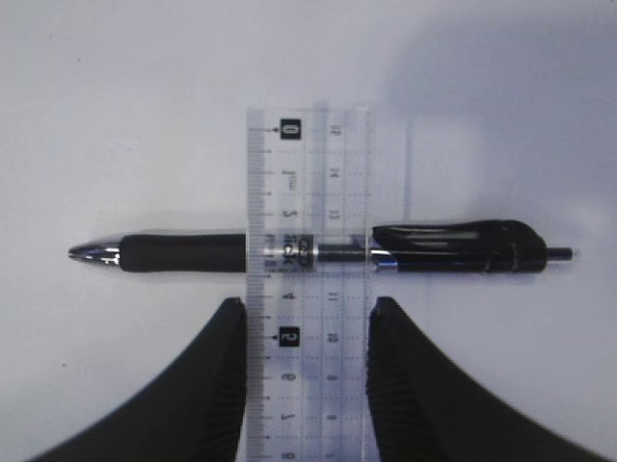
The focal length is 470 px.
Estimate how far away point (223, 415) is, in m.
0.082
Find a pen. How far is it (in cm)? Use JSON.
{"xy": [489, 245], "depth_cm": 14.0}
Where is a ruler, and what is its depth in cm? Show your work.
Position in the image: (309, 154)
Endpoints: (247, 284), (369, 284)
Size in the image = 369 − 247 = 122 px
Real size ≈ 3.1 cm
Depth = focal length × real size / size in the image = 470 × 3.1 / 122 = 11.9 cm
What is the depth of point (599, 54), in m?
0.149
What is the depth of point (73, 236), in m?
0.151
